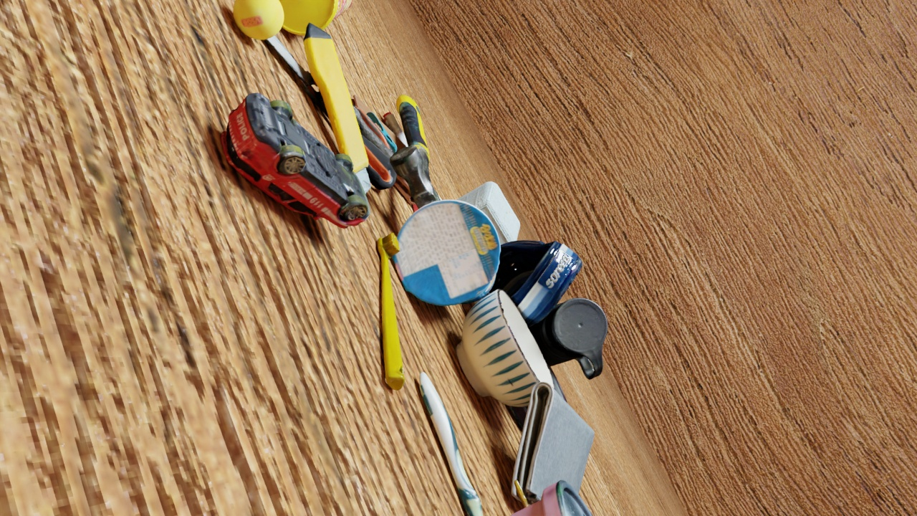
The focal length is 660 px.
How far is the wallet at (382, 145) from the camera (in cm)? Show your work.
Opposite edges: (353, 98), (412, 205)
Physical size parallel to the image plane ≈ 14.6 cm
Size in pixels = √((412 − 353)² + (205 − 98)²) = 122 px
Depth = focal length × physical size ÷ size in pixels = 660 × 14.6 ÷ 122 = 79.0 cm
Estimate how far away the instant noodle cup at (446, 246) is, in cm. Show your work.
Opposite edges: (393, 256), (499, 256)
Physical size parallel to the image plane ≈ 10.5 cm
Size in pixels = 499 − 393 = 106 px
Depth = focal length × physical size ÷ size in pixels = 660 × 10.5 ÷ 106 = 65.4 cm
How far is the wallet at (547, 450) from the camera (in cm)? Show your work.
Opposite edges: (552, 387), (524, 503)
Physical size parallel to the image plane ≈ 11.1 cm
Size in pixels = √((552 − 524)² + (503 − 387)²) = 119 px
Depth = focal length × physical size ÷ size in pixels = 660 × 11.1 ÷ 119 = 61.6 cm
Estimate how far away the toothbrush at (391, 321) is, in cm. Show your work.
Opposite edges: (389, 233), (394, 390)
Physical size parallel to the image plane ≈ 12.3 cm
Size in pixels = √((394 − 389)² + (390 − 233)²) = 157 px
Depth = focal length × physical size ÷ size in pixels = 660 × 12.3 ÷ 157 = 51.7 cm
